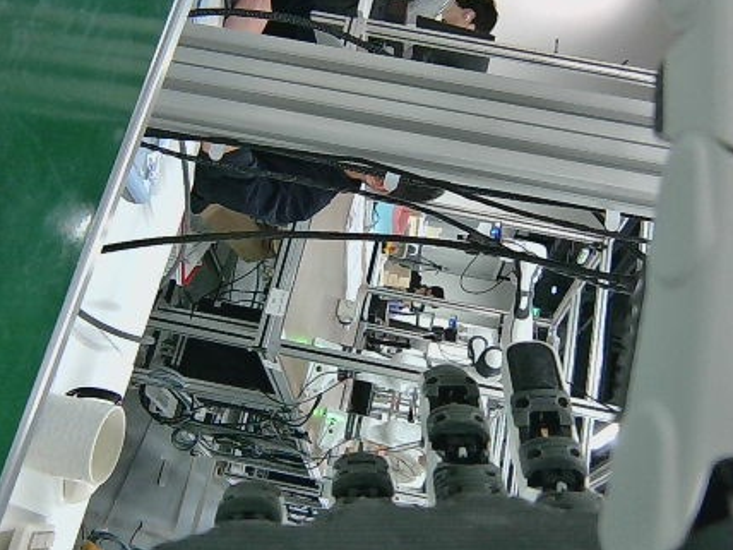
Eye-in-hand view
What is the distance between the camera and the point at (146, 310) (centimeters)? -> 105.7 cm
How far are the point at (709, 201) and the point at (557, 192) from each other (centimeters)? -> 35.1 cm
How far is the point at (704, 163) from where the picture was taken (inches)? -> 5.0 in
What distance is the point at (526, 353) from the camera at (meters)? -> 0.294 m
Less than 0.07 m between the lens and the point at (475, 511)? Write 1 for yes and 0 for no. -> 0
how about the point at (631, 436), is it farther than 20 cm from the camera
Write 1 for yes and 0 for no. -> 0
